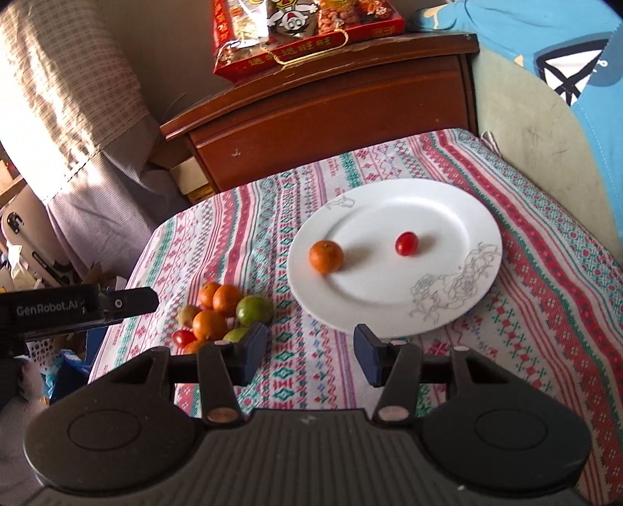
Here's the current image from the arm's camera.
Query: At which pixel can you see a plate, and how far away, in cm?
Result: (389, 296), 22.8 centimetres
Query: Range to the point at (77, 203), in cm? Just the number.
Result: 49.1
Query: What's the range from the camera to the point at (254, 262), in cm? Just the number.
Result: 32.2
